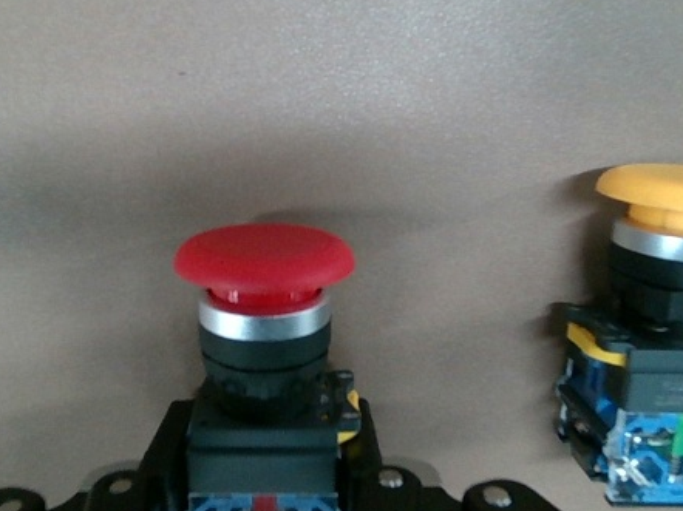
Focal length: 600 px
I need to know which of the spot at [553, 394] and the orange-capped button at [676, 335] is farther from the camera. the spot at [553, 394]
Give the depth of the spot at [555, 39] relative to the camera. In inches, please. ~5.6 in
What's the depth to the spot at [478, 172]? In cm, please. ~14.8 cm
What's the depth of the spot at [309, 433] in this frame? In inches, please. ~4.9 in
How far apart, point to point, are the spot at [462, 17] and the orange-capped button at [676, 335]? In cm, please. ~8.6 cm
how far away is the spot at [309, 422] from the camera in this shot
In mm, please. ~126 mm
